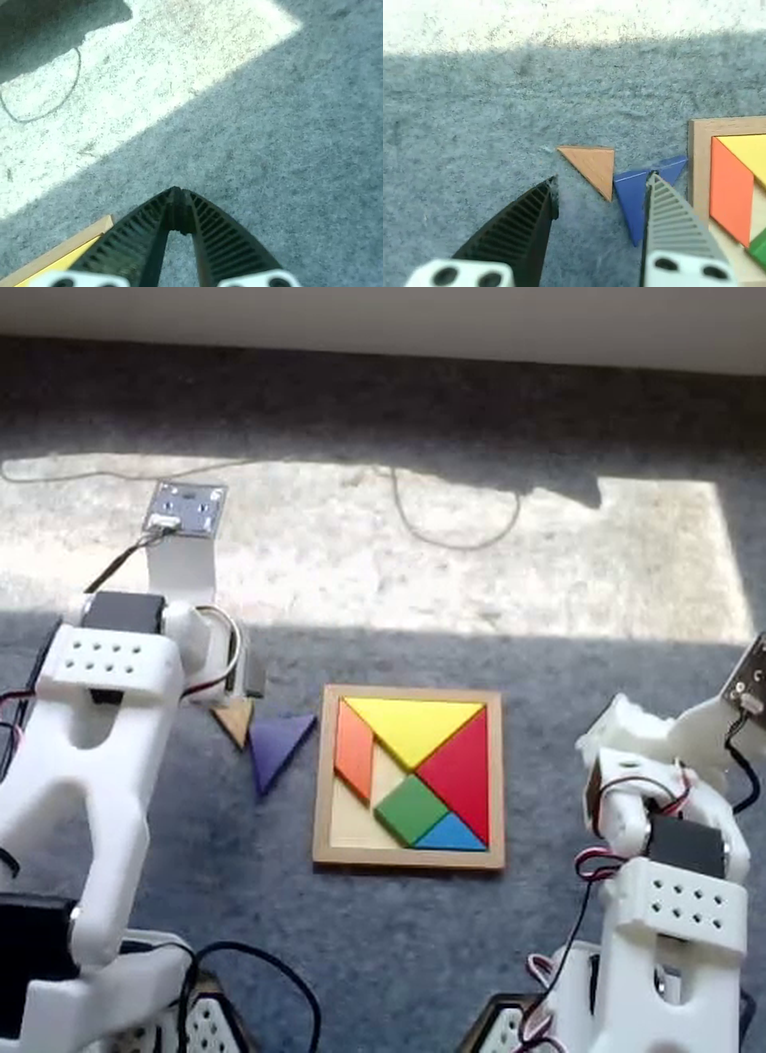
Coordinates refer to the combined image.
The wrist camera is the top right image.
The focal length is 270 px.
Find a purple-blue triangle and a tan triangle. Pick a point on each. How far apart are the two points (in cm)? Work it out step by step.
Purple-blue triangle: at (637, 193), depth ~ 16.3 cm
Tan triangle: at (593, 167), depth ~ 16.1 cm
Difference across the image ~ 3.1 cm
Depth difference = 16.3 - 16.1 = 0.2 cm
Distance = sqrt(difference across the image**2 + depth difference**2) = sqrt(3.1**2 + 0.2**2) = 3.1 cm
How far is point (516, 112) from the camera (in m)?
0.16
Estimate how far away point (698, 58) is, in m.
0.16
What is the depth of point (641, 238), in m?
0.17
